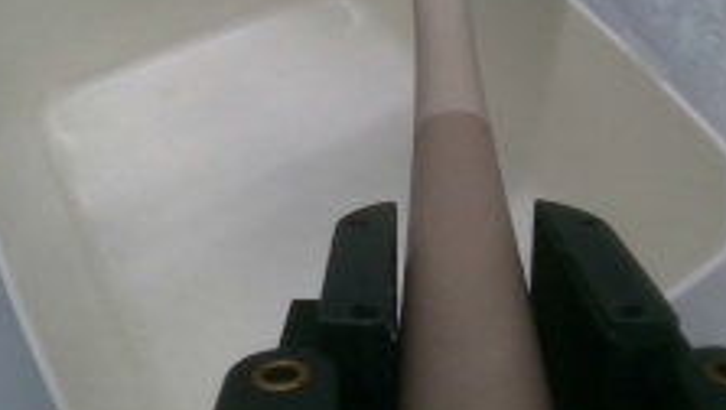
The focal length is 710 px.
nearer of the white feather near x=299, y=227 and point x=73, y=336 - No white feather in this image
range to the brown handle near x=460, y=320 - 81 mm
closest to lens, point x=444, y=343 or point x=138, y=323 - Point x=444, y=343
